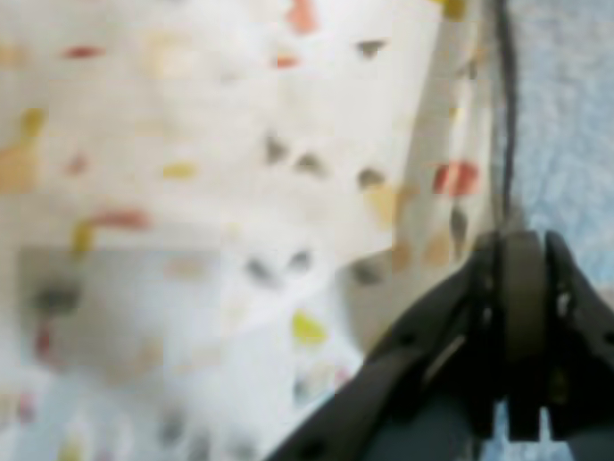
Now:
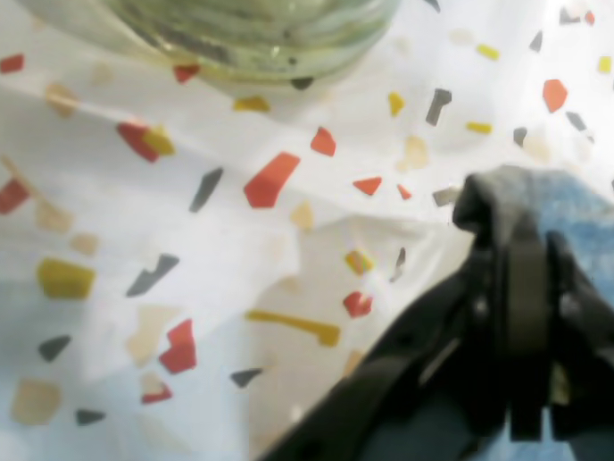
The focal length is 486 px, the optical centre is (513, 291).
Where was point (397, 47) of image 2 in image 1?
out of view
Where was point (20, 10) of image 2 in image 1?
out of view
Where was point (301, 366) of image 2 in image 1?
[428, 15]
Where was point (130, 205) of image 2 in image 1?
out of view
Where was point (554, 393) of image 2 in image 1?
on the gripper
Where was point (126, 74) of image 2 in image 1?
out of view
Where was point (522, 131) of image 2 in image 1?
out of view
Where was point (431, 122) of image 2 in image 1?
out of view
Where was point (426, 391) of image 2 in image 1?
on the gripper
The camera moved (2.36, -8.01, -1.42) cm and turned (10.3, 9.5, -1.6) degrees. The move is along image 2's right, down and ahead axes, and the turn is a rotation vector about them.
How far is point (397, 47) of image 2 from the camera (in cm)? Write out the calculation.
Same point in image 1: out of view, so can't triangulate
Depth by eye ≈ 17.4 cm
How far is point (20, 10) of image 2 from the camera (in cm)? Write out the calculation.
Same point in image 1: out of view, so can't triangulate
Depth by eye ≈ 13.3 cm
